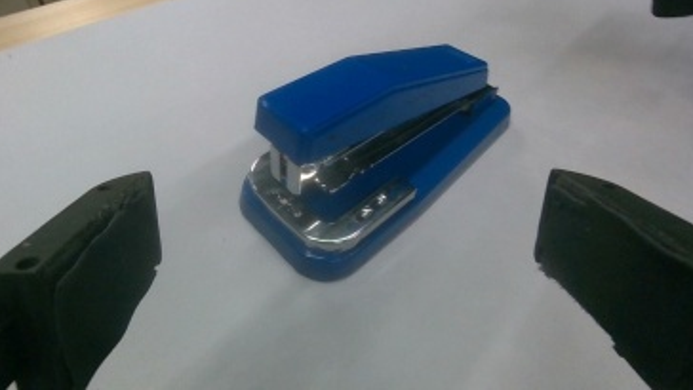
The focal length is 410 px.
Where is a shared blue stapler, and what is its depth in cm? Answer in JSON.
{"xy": [376, 128], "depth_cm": 13.8}
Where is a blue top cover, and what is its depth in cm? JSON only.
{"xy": [376, 90], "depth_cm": 13.2}
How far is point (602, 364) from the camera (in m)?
0.13
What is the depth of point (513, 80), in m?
0.23
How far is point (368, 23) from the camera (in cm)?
27.5
